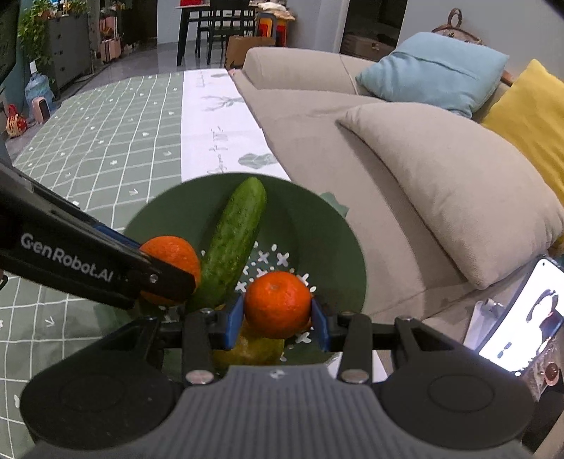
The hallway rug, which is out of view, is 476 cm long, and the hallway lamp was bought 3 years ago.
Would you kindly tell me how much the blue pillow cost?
I'm sorry, but I can't tell the pillow's price from the photo.
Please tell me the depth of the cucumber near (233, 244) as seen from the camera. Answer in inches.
about 9 inches
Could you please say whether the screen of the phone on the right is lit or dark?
The phone's screen is lit.
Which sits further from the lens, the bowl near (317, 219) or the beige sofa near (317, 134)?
the beige sofa
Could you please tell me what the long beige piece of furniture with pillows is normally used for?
It is normally used for sitting or lounging on.
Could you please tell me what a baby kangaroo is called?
A joey.
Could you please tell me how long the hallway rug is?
The hallway rug is 476 cm long.
